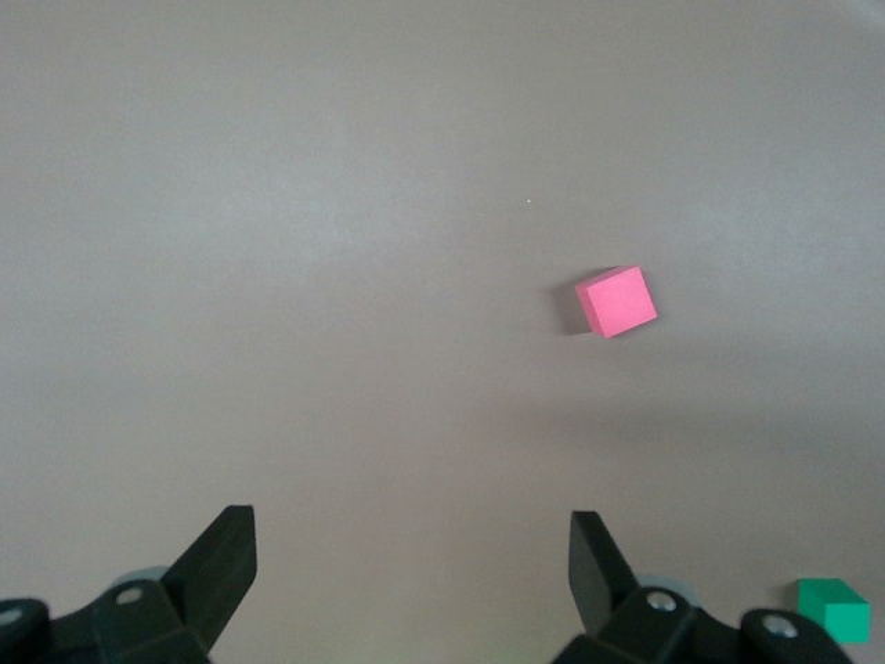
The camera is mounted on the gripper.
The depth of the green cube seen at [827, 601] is 0.626 metres.
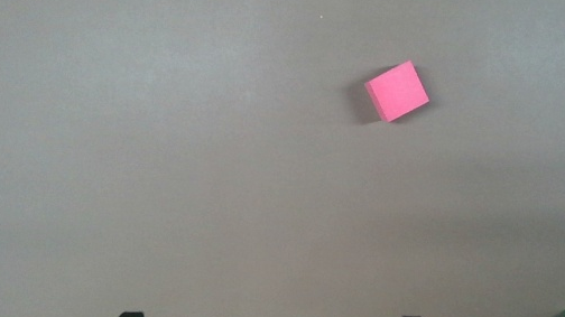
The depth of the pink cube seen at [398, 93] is 0.564 metres.
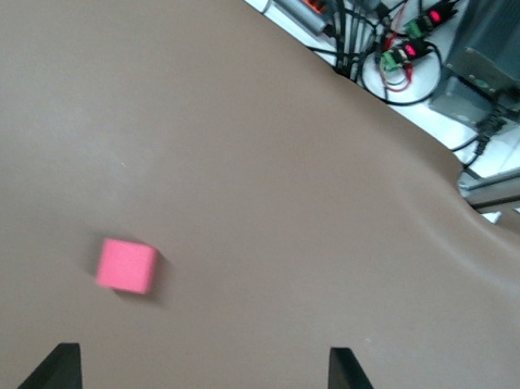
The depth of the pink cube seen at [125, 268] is 0.534 metres.
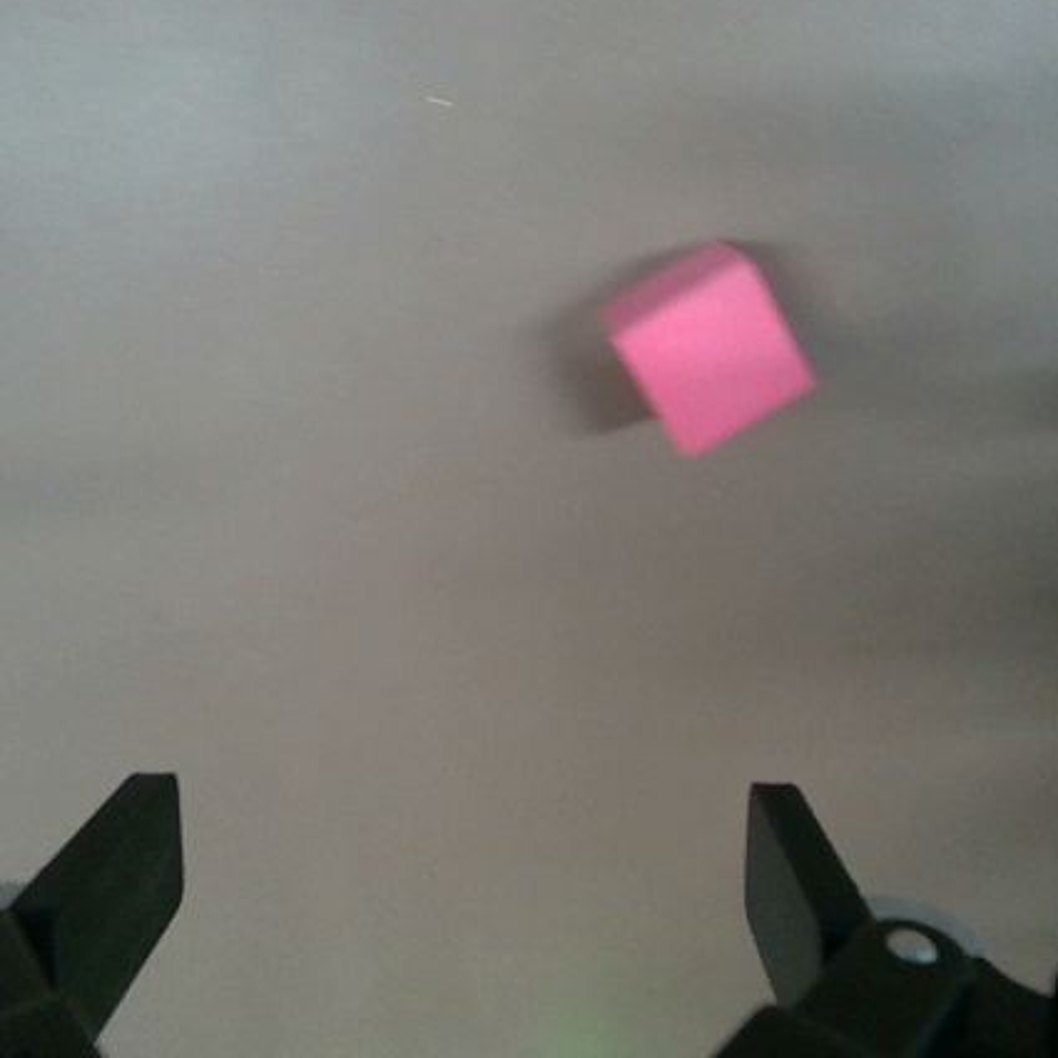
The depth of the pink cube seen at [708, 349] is 0.380 metres.
